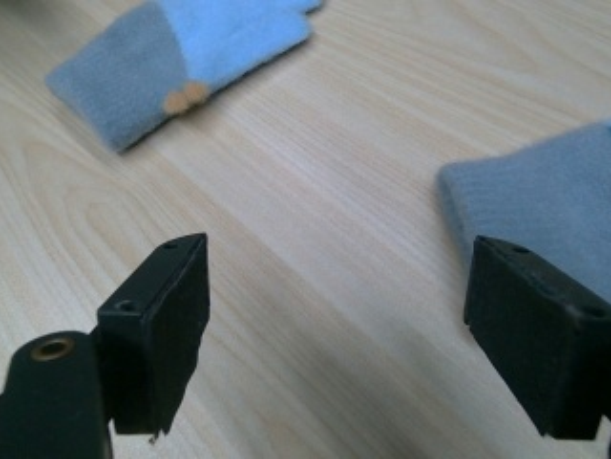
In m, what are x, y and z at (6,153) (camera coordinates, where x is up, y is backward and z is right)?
(0.033, -0.179, -0.132)

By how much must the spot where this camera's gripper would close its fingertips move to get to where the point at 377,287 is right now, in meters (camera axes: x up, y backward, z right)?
(-0.011, -0.024, 0.017)

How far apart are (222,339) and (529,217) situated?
0.10 metres

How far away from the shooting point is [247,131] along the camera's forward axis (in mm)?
172

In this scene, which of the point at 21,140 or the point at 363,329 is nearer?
the point at 363,329

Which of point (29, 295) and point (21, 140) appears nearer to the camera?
point (29, 295)

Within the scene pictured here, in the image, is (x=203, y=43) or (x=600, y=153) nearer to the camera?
(x=600, y=153)

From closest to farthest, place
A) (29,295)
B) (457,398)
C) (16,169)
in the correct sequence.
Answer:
(457,398), (29,295), (16,169)

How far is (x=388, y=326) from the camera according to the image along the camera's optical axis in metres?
0.13

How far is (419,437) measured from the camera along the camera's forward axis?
0.382 feet

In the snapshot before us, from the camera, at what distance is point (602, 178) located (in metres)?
0.13

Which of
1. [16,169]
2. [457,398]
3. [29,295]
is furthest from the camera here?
[16,169]

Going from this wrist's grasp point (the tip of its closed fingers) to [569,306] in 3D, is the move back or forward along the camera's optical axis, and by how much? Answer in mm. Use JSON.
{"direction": "back", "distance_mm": 46}

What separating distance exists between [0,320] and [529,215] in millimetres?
181

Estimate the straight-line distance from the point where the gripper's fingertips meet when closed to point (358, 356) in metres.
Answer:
0.04

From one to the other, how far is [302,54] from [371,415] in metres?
0.15

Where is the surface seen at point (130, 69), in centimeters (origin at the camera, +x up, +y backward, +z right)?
(6.8, -17.3, -7.4)

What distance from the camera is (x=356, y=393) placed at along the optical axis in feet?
0.40

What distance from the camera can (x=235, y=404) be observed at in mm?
125

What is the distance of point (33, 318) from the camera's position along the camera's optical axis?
0.14m

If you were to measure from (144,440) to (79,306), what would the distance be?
58 mm

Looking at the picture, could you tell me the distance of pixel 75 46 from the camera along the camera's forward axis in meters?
0.21

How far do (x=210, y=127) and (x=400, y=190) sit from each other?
8.3 centimetres

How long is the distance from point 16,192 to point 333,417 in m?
0.15

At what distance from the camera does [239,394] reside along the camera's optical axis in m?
0.13

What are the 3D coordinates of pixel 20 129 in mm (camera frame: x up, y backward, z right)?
(46, -185, -131)

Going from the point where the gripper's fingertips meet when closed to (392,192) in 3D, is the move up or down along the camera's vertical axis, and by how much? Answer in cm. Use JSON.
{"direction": "up", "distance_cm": 2.2}
